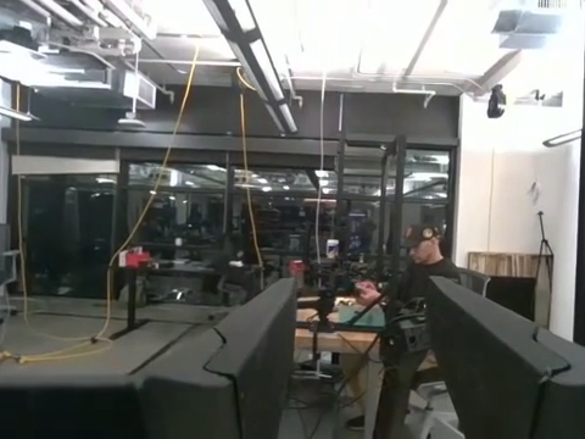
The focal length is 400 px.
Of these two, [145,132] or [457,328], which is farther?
[145,132]

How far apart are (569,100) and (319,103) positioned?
9.607ft

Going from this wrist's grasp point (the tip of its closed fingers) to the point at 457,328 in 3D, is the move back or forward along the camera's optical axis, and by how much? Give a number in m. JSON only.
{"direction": "back", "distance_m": 0.025}

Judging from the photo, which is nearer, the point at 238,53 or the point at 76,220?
the point at 238,53

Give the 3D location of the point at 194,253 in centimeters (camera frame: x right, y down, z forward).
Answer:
(-116.7, 40.4, 489.2)

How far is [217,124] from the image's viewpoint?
16.771 feet

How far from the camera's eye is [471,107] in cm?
470.6

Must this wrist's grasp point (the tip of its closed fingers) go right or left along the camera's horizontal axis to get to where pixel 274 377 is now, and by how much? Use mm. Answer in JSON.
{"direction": "left", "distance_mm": 24}

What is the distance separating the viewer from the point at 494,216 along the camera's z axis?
4.66 m

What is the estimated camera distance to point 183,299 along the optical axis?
5.08 meters

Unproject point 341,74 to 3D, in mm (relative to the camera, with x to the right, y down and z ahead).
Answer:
(591, -1704, 4630)

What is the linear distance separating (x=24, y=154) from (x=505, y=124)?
19.680ft

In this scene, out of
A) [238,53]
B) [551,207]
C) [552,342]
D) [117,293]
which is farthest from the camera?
[117,293]

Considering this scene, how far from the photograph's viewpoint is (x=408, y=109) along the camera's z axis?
4934 millimetres

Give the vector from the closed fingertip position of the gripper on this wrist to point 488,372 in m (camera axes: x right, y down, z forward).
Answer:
(0.016, 0.009, -0.037)

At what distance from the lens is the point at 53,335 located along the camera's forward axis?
4362 millimetres

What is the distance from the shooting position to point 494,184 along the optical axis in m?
4.66

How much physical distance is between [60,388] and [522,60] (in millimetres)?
4706

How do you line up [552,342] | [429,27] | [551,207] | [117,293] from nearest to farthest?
[552,342] → [429,27] → [551,207] → [117,293]

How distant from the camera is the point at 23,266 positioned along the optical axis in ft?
17.07

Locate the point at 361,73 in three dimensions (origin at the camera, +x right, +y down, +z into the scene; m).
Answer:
(0.812, -1.702, 4.562)

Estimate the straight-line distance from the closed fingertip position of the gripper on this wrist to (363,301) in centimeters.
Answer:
220.5

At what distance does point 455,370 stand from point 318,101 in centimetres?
518.0

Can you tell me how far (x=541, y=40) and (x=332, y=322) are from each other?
2.56 meters

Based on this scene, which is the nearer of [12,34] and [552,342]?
[552,342]

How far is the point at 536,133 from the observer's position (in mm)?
4586

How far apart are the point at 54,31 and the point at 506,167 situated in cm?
494.6
